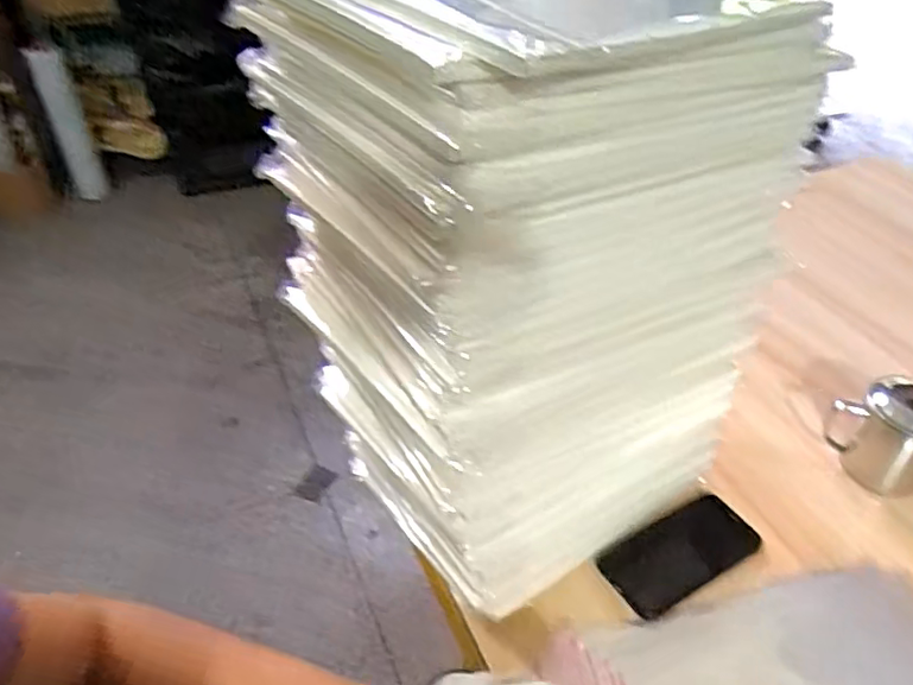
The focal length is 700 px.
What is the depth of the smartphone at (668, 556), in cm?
64.3
